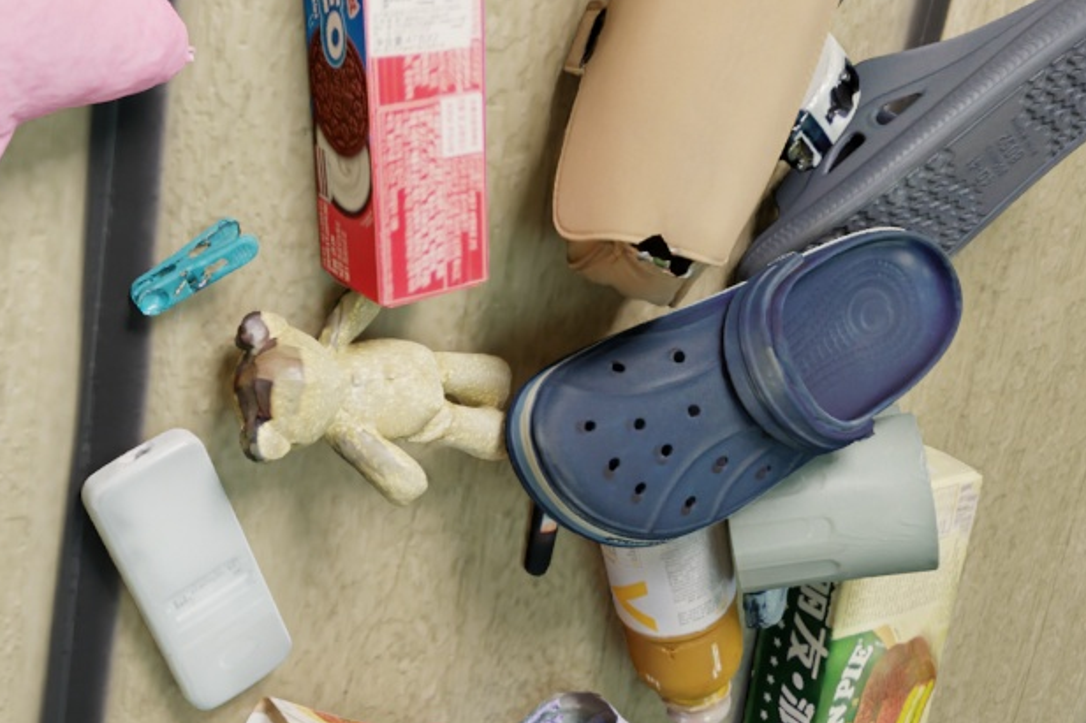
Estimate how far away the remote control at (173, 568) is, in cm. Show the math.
Edge pixels: (128, 450), (254, 685)
True size across the view ≈ 11.8 cm
Apparent size = sqrt((254 - 128)^2 + (685 - 450)^2) = 267 px
Focal length ≈ 1620 px
Distance from the camera = focal length * true size / apparent size = 1620 * 11.8 / 267 = 71.6 cm
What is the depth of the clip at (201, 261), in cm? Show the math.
Edge pixels: (138, 312), (251, 233)
True size across the view ≈ 5.6 cm
Apparent size = sqrt((251 - 138)^2 + (312 - 233)^2) = 138 px
Distance from the camera = focal length * true size / apparent size = 1620 * 5.6 / 138 = 65.7 cm
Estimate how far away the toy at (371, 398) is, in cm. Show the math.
Edge pixels: (233, 375), (506, 456)
True size across the view ≈ 12.7 cm
Apparent size = sqrt((506 - 233)^2 + (456 - 375)^2) = 285 px
Distance from the camera = focal length * true size / apparent size = 1620 * 12.7 / 285 = 72.2 cm
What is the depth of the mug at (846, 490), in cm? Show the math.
Edge pixels: (727, 520), (933, 496)
True size across the view ≈ 11.0 cm
Apparent size = sqrt((933 - 727)^2 + (520 - 496)^2) = 207 px
Distance from the camera = focal length * true size / apparent size = 1620 * 11.0 / 207 = 86.1 cm
